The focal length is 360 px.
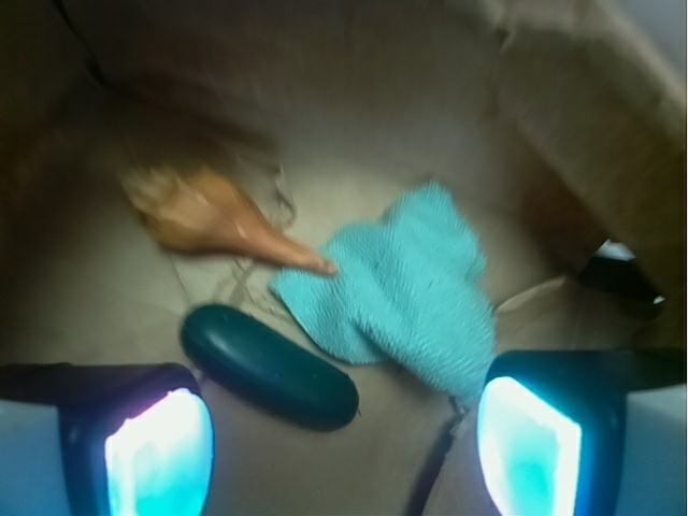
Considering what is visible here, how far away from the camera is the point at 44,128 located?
0.134 meters

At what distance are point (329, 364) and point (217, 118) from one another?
0.369ft

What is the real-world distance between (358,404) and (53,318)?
0.122m

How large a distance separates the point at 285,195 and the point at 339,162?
0.092ft

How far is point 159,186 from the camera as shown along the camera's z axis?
0.404 ft

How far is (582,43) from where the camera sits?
3.30 inches

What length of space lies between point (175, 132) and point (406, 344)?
0.128 m

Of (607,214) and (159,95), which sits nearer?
(607,214)

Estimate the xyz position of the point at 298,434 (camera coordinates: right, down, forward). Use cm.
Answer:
(-1.1, 6.8, 13.9)

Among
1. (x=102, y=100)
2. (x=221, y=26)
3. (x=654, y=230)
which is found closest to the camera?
(x=654, y=230)

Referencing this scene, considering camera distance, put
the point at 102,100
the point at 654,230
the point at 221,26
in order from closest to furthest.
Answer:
the point at 654,230 < the point at 221,26 < the point at 102,100

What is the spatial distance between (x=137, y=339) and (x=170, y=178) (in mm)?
62

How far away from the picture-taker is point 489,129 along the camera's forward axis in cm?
13.7

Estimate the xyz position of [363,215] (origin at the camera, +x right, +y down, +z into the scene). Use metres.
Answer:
(0.016, -0.021, 0.156)

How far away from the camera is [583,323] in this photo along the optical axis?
157 millimetres

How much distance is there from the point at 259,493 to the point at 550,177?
171 mm

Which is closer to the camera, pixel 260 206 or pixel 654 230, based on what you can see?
pixel 654 230

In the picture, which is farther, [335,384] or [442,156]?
[442,156]

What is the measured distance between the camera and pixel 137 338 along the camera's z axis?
133 millimetres

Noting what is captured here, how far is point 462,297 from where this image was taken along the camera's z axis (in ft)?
0.429

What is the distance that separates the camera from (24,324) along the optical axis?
0.127m

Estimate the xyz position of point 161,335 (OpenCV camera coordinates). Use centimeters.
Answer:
(-6.4, 2.8, 13.5)

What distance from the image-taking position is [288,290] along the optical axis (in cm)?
14.1
